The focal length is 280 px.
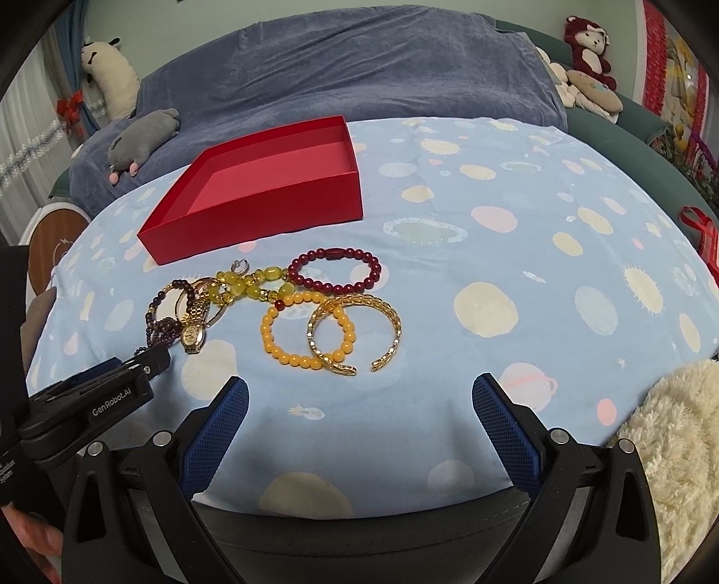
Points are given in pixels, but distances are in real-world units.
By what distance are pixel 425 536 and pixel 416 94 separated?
1150 millimetres

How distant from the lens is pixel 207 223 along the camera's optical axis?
229 millimetres

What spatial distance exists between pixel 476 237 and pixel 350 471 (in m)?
0.205

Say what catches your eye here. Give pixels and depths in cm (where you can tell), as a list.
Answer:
- blue-covered sofa (360, 68): 90.7 cm
- dark red bead bracelet (337, 270)
- orange bead bracelet (267, 329)
- grey plush toy (144, 135)
- red box (265, 189)
- open gold bangle (355, 333)

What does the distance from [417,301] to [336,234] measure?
10.1cm

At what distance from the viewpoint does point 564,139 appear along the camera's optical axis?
41.6 centimetres

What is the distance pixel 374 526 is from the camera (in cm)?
10.7

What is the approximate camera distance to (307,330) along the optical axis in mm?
186

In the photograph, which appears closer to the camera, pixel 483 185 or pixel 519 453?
pixel 519 453

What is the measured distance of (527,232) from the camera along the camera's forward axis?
0.742ft

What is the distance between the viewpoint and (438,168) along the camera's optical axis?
0.313 m

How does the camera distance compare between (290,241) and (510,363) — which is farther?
(290,241)

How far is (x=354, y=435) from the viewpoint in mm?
139

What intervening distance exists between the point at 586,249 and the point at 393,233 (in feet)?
0.649

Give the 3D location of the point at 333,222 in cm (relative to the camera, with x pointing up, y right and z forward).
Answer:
(7.4, -2.6, 25.2)

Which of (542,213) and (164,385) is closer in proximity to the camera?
(164,385)

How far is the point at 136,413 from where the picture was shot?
150 mm

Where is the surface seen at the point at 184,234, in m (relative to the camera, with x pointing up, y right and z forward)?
(0.068, -0.176, 0.232)
